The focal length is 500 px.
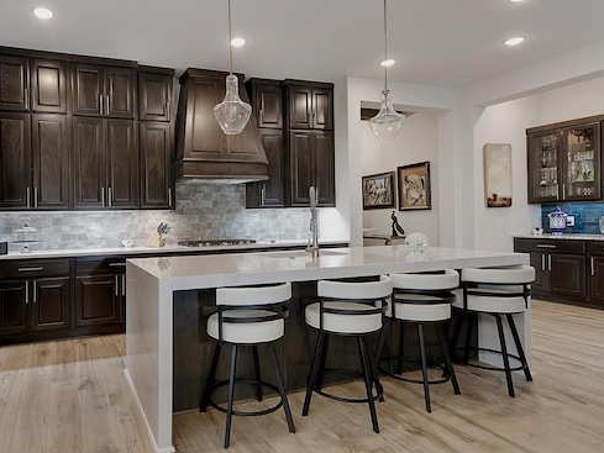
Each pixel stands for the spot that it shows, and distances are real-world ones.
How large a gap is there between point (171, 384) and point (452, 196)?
4.91 m

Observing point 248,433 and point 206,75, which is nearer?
point 248,433

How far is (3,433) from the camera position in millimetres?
2847

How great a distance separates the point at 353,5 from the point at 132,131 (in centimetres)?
281

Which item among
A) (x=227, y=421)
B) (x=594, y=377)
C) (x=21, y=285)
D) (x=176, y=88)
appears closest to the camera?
(x=227, y=421)

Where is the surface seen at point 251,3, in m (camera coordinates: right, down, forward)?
(-0.39, -1.73, 3.86)

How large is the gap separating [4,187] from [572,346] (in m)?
5.40

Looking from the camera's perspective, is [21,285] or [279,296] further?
[21,285]

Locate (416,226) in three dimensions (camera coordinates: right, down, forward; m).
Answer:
(1.75, 0.00, 7.49)

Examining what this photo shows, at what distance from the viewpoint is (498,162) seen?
254 inches

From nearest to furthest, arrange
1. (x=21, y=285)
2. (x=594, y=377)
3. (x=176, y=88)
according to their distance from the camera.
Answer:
(x=594, y=377)
(x=21, y=285)
(x=176, y=88)

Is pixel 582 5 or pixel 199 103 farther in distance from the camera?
pixel 199 103

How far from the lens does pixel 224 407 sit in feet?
10.00

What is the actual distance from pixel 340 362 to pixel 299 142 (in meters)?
3.33

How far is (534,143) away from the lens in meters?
6.77

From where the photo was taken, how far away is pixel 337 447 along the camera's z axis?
251cm

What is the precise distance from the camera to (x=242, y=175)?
5.46m

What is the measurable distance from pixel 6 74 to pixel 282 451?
446 centimetres

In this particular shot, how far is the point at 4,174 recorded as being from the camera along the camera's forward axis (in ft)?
16.2

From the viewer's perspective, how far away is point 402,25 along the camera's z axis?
14.0ft

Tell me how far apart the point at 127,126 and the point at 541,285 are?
544 cm

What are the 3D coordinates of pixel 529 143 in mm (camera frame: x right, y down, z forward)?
(3197, -1164, 6815)

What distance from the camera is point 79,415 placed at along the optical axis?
308cm
